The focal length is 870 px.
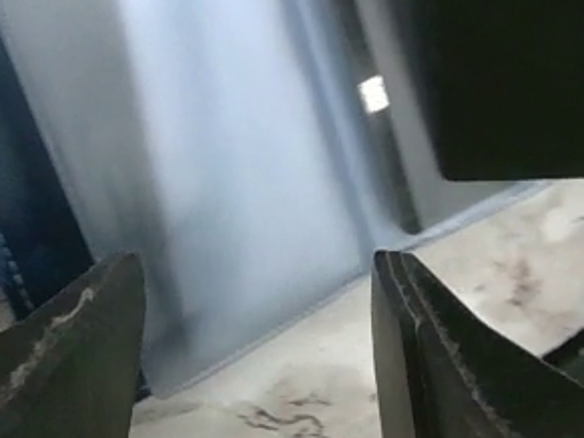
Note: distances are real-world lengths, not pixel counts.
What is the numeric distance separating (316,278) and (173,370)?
0.119ft

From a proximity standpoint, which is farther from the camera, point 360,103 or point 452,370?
point 360,103

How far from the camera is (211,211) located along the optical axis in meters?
0.17

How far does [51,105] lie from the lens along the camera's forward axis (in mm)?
157

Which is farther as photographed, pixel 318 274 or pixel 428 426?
pixel 318 274

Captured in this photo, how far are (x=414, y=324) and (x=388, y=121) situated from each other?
0.299ft

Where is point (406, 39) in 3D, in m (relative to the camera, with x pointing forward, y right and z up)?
(0.190, 0.025, 0.040)

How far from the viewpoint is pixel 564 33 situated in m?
0.17

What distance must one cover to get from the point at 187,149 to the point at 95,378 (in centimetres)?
6.7

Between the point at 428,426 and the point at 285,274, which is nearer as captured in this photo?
the point at 428,426

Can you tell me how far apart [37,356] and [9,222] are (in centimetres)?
7.0

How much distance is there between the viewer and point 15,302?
0.547ft

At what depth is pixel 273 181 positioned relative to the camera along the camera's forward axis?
181 millimetres

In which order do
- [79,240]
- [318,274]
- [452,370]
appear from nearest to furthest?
[452,370] → [79,240] → [318,274]

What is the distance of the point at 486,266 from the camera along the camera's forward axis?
0.22m

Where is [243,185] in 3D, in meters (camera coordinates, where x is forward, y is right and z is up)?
(0.177, -0.010, 0.007)

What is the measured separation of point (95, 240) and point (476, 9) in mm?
88

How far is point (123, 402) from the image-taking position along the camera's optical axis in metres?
0.13

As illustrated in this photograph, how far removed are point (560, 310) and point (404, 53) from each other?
0.298ft

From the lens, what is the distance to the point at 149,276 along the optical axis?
16.9 centimetres

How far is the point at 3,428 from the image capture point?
0.258ft

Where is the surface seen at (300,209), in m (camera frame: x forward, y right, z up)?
(0.185, 0.002, 0.002)

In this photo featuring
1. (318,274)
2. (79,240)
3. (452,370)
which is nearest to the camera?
(452,370)
